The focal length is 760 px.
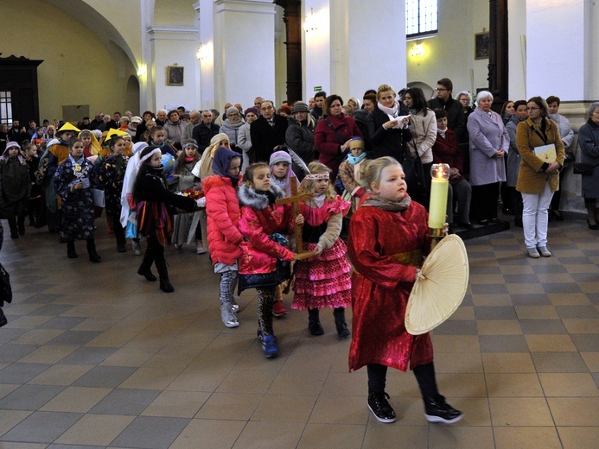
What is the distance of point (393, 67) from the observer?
14008 millimetres

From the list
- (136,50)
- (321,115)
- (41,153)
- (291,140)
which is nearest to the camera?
(291,140)

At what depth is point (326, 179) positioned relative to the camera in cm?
588

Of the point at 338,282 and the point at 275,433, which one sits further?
the point at 338,282

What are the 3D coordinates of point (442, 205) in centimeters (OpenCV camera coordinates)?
(66, -9, 352)

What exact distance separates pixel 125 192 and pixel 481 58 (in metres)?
18.2

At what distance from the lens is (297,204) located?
5566 millimetres

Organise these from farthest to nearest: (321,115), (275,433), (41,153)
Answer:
1. (41,153)
2. (321,115)
3. (275,433)

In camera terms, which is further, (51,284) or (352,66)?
(352,66)

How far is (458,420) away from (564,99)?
750 cm

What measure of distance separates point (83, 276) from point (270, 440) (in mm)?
5146

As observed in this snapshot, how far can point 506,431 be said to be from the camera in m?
4.04

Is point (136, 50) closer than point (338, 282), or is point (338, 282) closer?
point (338, 282)

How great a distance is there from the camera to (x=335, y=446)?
13.0 feet

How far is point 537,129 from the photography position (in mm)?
8383

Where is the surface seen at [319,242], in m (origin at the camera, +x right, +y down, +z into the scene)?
(0.15, 0.13, 5.70)

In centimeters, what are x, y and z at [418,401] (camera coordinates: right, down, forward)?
(71, 106, 453)

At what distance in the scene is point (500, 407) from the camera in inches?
172

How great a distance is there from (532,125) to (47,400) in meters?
5.91

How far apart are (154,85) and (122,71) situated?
597 cm

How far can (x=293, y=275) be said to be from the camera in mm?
5852

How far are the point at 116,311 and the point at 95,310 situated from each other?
0.74 ft

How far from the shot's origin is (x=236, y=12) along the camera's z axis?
17922 millimetres
